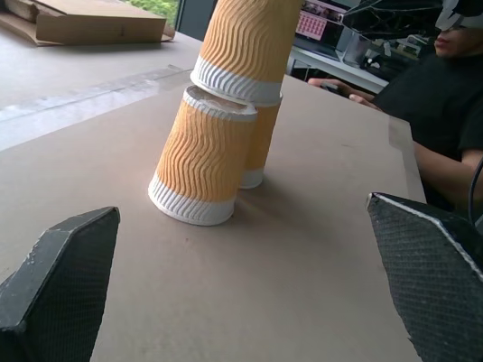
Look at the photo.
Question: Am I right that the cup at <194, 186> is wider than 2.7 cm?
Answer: Yes

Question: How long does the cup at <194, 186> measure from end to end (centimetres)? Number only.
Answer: 9.4

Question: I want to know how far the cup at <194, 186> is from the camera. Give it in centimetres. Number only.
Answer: 25.1

